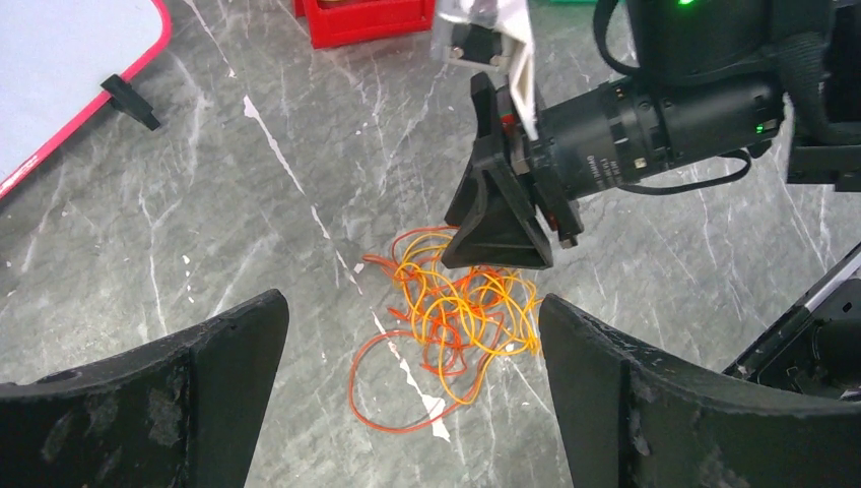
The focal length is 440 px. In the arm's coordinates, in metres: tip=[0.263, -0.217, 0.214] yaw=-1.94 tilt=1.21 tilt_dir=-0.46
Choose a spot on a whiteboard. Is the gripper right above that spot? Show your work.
Whiteboard: pixel (79, 41)
Spot straight below the gripper: (354, 347)
Error right in the picture ≈ -0.201 m
Error up in the picture ≈ 0.186 m
Picture right, in the arm's axes = (cos(yaw), sin(yaw)) = (cos(-1.94), sin(-1.94)) = (-0.361, -0.933)
Picture up, in the arm's axes = (-sin(yaw), cos(yaw)) = (0.933, -0.361)
Move = error right · picture right + error up · picture up = -0.201 · (-0.361, -0.933) + 0.186 · (0.933, -0.361) = (0.246, 0.120) m
Target = tip + move = (0.263, -0.217) + (0.246, 0.120) = (0.509, -0.097) m
Length of the move = √(0.246² + 0.120²) = 0.274 m
Lined up (within 0.02 m)? 0.274 ≥ 0.02, so no
